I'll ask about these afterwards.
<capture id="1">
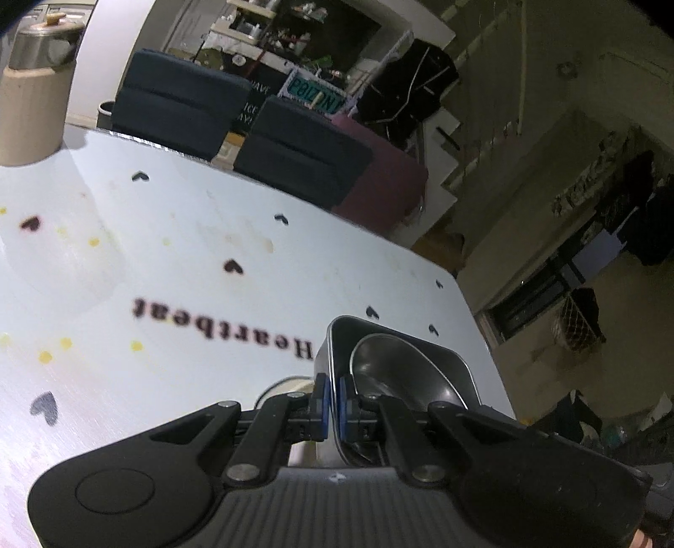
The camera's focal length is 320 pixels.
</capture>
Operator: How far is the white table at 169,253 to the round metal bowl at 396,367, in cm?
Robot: 30.4 centimetres
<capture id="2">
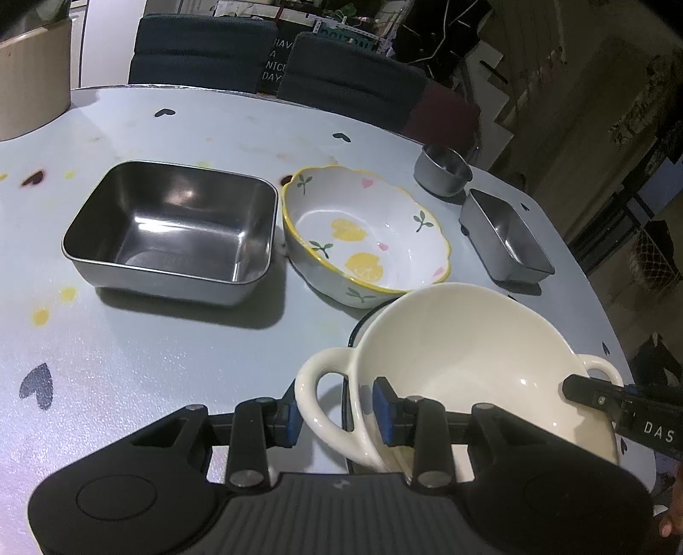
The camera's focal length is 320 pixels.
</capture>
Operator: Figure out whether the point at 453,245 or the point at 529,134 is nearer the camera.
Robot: the point at 453,245
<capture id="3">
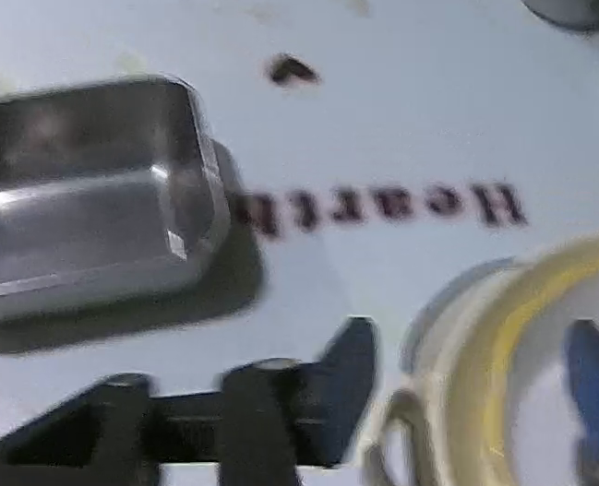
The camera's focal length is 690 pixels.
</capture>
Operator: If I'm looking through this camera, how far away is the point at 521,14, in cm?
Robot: 45.3 centimetres
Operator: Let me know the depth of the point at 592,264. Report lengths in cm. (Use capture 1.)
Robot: 193.1 centimetres
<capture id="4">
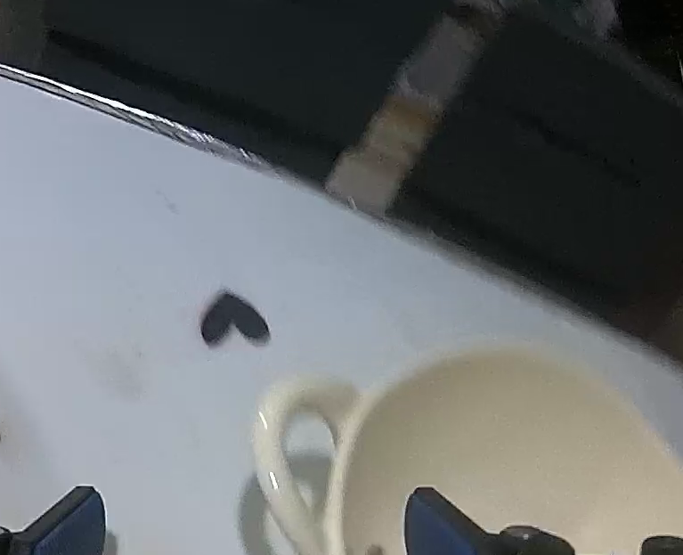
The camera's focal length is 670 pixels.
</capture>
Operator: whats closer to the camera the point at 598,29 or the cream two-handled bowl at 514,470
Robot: the cream two-handled bowl at 514,470
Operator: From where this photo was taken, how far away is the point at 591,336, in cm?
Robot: 39.5 centimetres
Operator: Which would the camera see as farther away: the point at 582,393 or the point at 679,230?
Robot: the point at 679,230
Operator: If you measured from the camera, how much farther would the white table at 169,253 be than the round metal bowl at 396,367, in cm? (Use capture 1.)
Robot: 14.9 centimetres
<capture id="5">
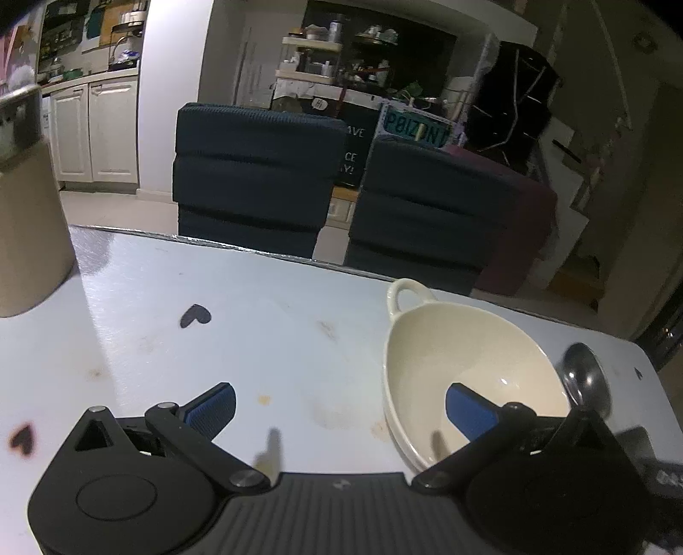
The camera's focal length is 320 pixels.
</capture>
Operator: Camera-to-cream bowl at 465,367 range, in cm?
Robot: 25.8 centimetres
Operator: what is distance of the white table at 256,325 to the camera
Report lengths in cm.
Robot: 28.0 centimetres
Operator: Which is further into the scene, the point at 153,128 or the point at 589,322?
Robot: the point at 589,322
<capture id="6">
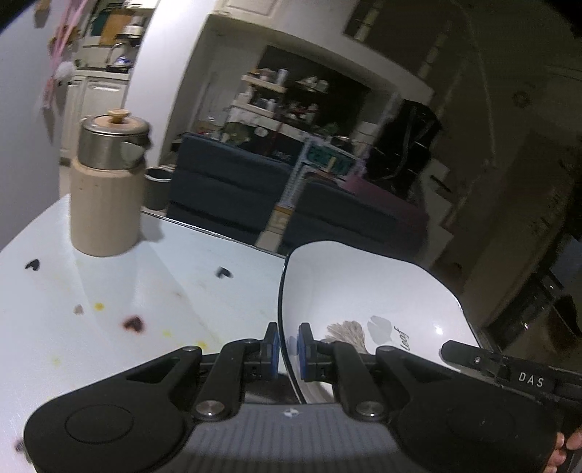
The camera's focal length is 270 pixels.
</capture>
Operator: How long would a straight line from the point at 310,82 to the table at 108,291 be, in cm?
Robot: 191.0 centimetres
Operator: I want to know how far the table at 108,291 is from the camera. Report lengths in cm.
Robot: 34.9 centimetres
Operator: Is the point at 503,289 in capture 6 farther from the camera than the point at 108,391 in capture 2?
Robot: yep
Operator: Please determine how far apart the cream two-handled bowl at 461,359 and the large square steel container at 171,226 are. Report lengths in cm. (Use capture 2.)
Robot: 24.2 centimetres
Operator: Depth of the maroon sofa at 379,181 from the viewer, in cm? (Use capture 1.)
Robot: 189.6 centimetres
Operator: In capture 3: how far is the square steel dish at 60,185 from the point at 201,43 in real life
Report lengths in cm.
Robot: 13.0 centimetres
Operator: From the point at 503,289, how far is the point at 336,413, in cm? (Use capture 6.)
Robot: 304.8 centimetres
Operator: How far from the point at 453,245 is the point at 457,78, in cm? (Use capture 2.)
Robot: 190.1 centimetres
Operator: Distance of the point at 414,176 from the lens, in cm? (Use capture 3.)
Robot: 35.1 centimetres
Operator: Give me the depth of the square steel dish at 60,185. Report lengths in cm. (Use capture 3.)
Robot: 32.5 centimetres
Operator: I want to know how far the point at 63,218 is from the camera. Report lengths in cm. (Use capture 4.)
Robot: 26.4 centimetres
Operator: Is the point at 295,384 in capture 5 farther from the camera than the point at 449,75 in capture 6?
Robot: nope
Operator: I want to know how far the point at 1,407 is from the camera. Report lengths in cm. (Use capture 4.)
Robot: 19.2 centimetres
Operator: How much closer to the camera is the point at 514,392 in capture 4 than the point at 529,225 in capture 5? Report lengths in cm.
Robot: 139.1 centimetres
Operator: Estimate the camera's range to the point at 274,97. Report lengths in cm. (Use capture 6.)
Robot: 173.9 centimetres
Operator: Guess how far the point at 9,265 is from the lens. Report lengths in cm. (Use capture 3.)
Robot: 29.7 centimetres
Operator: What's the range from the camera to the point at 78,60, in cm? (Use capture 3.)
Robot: 38.0 centimetres
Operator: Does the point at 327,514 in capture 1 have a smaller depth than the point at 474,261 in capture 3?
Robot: yep
